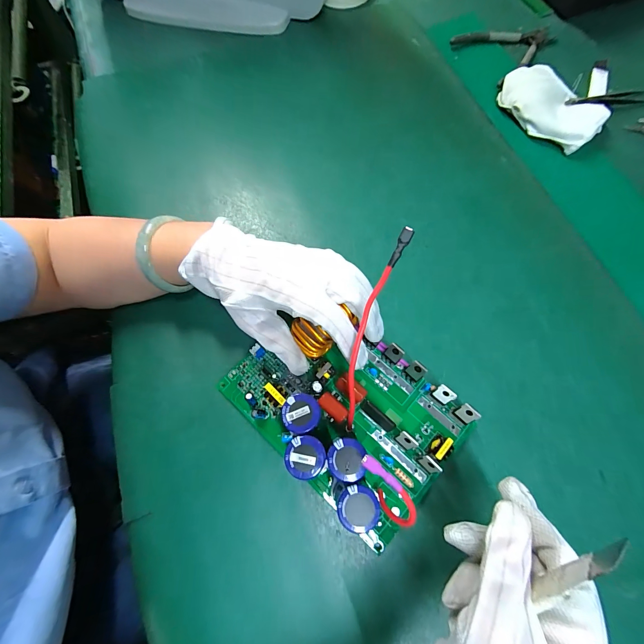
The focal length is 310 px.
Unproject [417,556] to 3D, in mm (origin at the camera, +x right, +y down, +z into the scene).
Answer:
(79, 193, 257)

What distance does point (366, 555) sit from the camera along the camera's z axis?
10.03 inches

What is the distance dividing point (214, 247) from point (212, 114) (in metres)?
0.30

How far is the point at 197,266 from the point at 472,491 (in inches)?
11.79

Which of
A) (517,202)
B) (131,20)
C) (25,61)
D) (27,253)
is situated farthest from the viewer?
(25,61)

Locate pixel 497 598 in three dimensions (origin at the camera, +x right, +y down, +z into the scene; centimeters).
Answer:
(9.0, 14.1, 16.0)

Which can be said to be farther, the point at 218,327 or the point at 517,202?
the point at 517,202

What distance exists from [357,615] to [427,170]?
439 millimetres

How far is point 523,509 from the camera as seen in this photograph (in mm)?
187

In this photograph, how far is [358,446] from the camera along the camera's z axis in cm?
22.8

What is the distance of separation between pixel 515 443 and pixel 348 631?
20.3 cm

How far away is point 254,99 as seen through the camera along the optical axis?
440mm

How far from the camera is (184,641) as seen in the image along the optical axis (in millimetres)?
246

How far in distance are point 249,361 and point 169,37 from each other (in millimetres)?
519

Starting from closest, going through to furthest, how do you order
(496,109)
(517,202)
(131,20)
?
(517,202) < (496,109) < (131,20)

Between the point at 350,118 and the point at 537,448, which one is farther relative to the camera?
the point at 350,118

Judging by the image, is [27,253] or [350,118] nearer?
[27,253]

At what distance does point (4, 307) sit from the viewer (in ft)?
0.87

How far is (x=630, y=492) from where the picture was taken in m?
0.26

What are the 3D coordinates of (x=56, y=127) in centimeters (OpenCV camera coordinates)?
(-49.1, -36.0, 57.6)

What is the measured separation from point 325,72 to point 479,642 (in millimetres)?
601

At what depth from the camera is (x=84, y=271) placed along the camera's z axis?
0.29 m

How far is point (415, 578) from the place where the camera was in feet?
0.82
